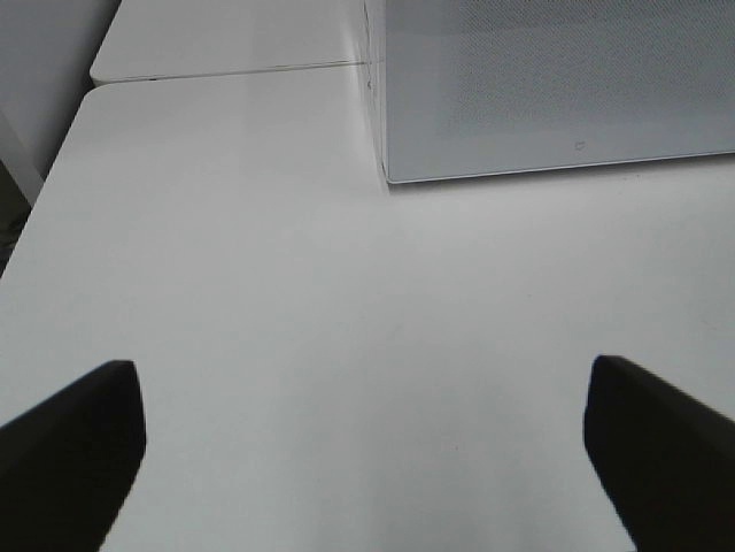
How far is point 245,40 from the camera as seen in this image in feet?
2.438

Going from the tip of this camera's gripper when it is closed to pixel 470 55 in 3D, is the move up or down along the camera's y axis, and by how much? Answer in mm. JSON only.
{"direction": "up", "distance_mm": 178}

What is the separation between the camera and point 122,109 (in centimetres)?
65.8

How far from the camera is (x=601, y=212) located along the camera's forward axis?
1.610 ft

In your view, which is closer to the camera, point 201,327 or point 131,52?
point 201,327

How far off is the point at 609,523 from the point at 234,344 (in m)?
0.275

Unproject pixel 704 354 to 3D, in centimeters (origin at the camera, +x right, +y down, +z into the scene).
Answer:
(23.4, 7.2, 39.5)

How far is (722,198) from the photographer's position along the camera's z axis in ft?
1.601

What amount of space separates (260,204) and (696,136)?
394 mm

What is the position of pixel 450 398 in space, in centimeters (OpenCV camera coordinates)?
(5.9, 10.1, 39.0)

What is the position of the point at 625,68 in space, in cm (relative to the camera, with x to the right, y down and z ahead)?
(20.2, -14.2, 44.5)

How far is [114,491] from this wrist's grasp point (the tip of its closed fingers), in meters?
0.051

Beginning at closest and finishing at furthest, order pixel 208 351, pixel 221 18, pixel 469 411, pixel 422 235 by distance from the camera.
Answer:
pixel 469 411 → pixel 208 351 → pixel 422 235 → pixel 221 18

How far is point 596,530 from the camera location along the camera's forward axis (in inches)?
12.94

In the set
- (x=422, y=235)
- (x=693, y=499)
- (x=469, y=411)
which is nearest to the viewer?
(x=693, y=499)

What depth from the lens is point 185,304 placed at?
0.462 meters

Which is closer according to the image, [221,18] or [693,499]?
[693,499]

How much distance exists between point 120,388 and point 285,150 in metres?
0.495

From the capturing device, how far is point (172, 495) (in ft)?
1.181

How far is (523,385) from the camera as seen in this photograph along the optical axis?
39.3 cm

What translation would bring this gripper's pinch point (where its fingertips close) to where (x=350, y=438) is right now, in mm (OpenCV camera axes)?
(-10, 92, 255)

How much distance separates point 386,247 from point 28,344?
0.965 feet

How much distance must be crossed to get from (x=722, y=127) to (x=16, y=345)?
24.01 inches

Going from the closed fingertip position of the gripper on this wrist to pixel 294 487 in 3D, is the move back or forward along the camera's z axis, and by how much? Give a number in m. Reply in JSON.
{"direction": "forward", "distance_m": 0.237}

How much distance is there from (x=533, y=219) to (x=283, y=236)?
0.220 meters

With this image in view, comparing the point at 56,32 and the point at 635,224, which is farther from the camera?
the point at 56,32

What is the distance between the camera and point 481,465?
35.8cm
